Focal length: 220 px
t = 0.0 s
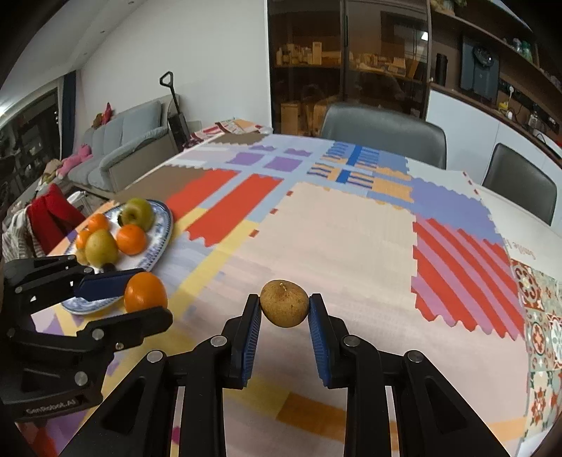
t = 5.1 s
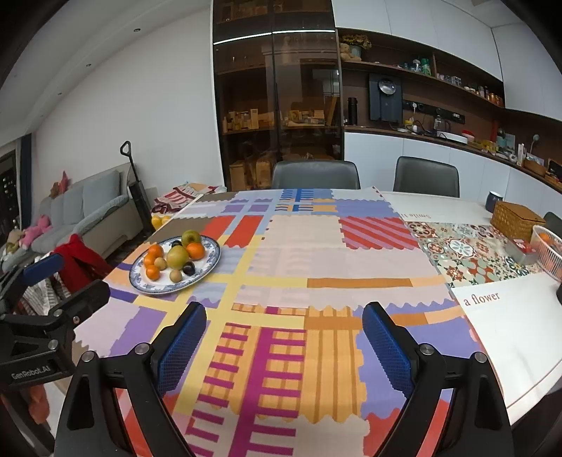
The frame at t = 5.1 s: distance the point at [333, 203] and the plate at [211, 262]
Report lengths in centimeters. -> A straight line from the point at [333, 203] to the plate at [211, 262] would be 44.7 centimetres long.
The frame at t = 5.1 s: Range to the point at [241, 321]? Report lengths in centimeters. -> The camera depth at the point at [241, 321] is 30.2 centimetres.
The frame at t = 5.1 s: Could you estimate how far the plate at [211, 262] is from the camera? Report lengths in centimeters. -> The distance between the camera and the plate at [211, 262] comes out to 41.6 centimetres.
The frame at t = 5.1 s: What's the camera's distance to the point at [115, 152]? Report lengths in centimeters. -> The z-distance from the camera to the point at [115, 152] is 169.4 centimetres.
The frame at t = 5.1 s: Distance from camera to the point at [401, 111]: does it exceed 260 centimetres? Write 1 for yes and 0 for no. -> 0
